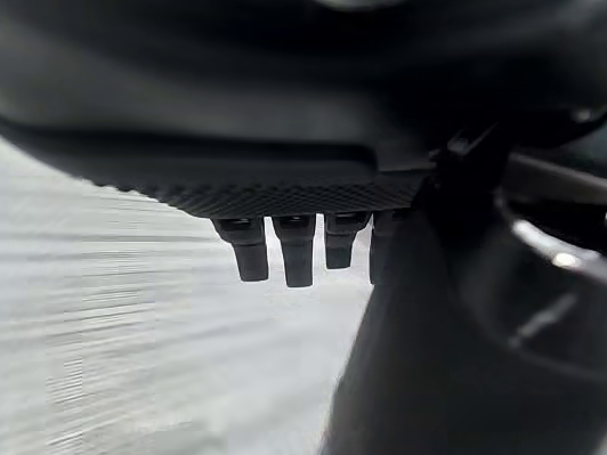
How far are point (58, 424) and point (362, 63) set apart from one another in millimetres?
335

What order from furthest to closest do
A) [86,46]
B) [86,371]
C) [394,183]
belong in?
[86,371]
[394,183]
[86,46]

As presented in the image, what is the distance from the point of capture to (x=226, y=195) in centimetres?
7.8

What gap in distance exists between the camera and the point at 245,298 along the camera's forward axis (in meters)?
0.400

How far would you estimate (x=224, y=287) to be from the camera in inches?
15.48

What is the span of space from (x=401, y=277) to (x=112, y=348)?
324 millimetres

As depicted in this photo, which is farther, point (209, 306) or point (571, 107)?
point (209, 306)

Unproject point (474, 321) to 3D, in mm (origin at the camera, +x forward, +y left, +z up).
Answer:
(52, -26, -14)

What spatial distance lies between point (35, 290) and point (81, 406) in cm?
10.7

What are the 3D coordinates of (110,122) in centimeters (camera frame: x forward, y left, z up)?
(5.3, 2.8, 1.5)

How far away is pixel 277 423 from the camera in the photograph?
338 mm

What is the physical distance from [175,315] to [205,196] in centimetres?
30.5

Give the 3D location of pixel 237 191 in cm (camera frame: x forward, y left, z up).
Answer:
(7.6, 1.4, 0.8)

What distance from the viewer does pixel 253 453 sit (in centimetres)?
31.3

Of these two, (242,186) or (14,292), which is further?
(14,292)

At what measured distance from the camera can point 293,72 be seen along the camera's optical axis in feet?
0.154

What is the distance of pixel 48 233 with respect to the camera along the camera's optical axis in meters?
0.334

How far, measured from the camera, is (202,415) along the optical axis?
1.018ft

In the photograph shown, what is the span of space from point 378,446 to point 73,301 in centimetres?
33.1

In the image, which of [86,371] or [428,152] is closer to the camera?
[428,152]

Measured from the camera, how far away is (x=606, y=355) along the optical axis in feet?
0.157

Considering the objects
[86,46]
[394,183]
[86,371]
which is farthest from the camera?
[86,371]

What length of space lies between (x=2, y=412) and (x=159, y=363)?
0.355ft
